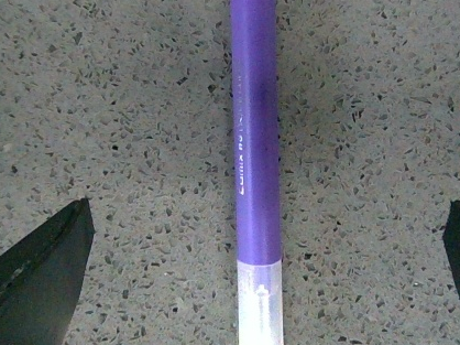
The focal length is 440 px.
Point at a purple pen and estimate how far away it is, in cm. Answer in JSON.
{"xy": [261, 338], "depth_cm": 14.7}
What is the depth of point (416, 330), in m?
0.159
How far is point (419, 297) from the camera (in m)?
0.160
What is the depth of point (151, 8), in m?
0.162
